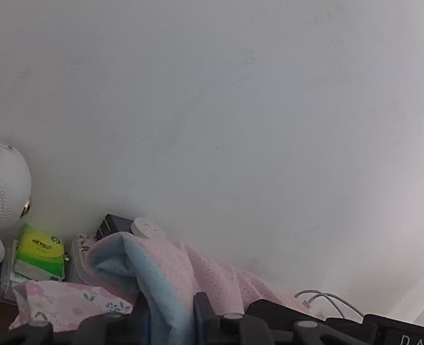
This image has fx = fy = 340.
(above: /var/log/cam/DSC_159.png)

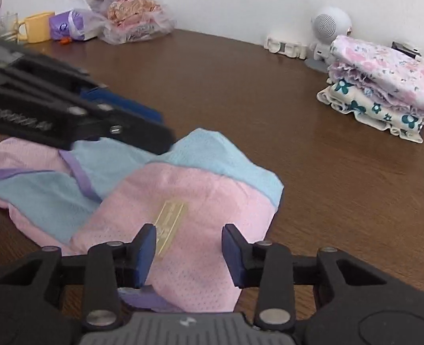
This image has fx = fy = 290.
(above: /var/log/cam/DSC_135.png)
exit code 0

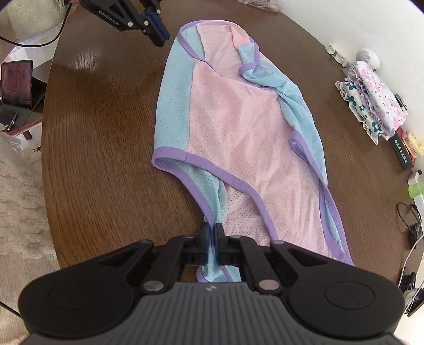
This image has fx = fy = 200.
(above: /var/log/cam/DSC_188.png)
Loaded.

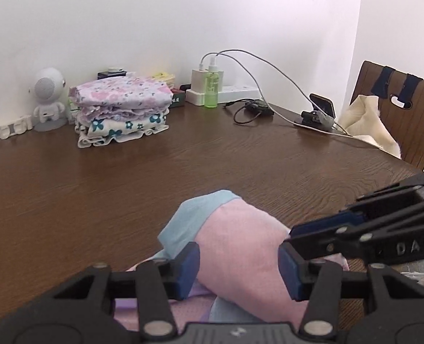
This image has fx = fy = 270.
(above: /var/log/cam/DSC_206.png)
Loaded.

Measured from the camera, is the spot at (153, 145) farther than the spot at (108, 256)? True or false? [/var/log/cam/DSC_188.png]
True
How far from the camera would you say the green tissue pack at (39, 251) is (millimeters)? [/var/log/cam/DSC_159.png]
The green tissue pack at (39, 251) has a depth from the camera of 292 millimeters.
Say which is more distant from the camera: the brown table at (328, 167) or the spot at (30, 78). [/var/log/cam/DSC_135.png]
For the brown table at (328, 167) versus the spot at (30, 78), the deeper object is the brown table at (328, 167).
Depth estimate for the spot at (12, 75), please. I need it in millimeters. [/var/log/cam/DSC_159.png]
The distance between the lens and the spot at (12, 75) is 259 millimeters.
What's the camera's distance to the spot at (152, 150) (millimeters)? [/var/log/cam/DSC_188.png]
Along the camera's viewing axis, the spot at (152, 150) is 198 millimeters out.
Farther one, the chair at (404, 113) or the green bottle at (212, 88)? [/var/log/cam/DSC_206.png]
Of the two, the chair at (404, 113) and the green bottle at (212, 88), the farther is the chair.
